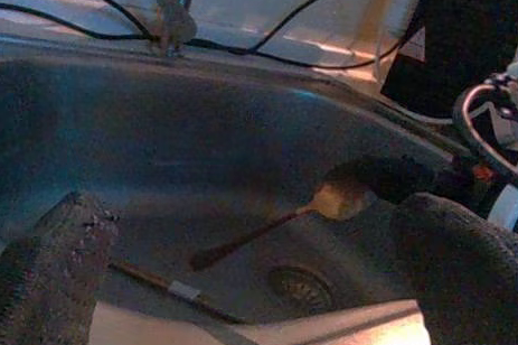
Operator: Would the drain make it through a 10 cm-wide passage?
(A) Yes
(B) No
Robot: (A)
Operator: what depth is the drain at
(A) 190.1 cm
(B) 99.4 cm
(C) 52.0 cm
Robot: (C)
